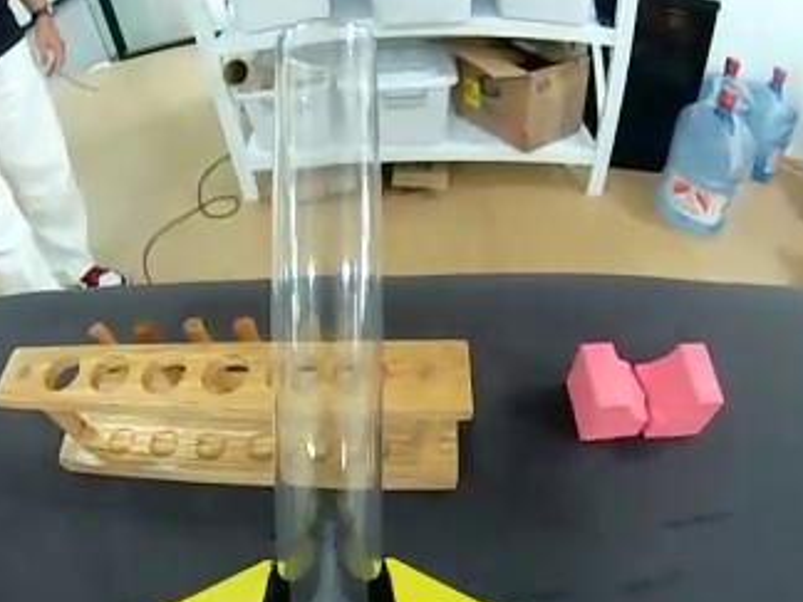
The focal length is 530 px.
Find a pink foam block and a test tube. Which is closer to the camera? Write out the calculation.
Pink foam block: pixel (605, 392), depth ≈ 25.3 cm
Test tube: pixel (323, 169), depth ≈ 8.6 cm
Depths: 8.6 < 25.3
Answer: test tube
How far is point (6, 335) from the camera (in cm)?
37.6
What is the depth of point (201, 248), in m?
1.582
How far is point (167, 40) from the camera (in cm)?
278.5
